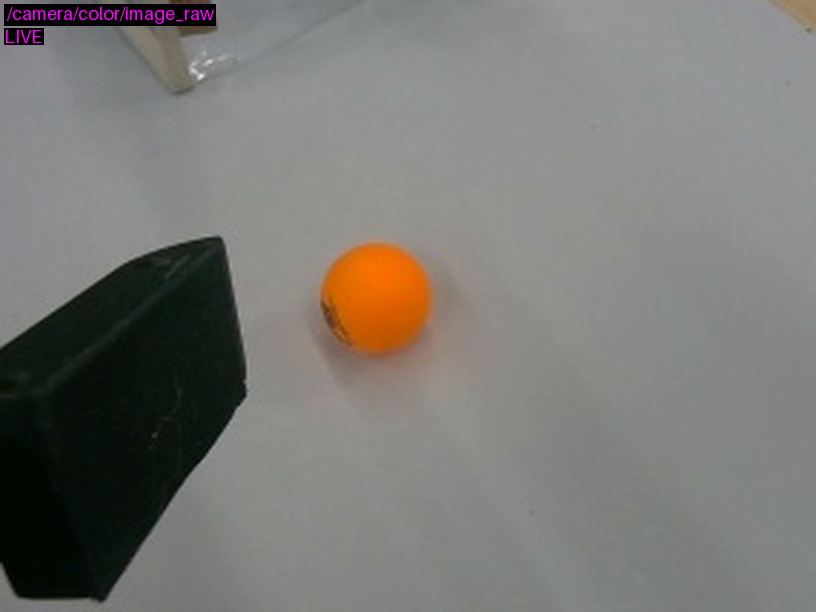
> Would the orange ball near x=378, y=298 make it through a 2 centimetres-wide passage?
No.
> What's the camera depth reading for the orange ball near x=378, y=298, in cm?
Around 21.5 centimetres.
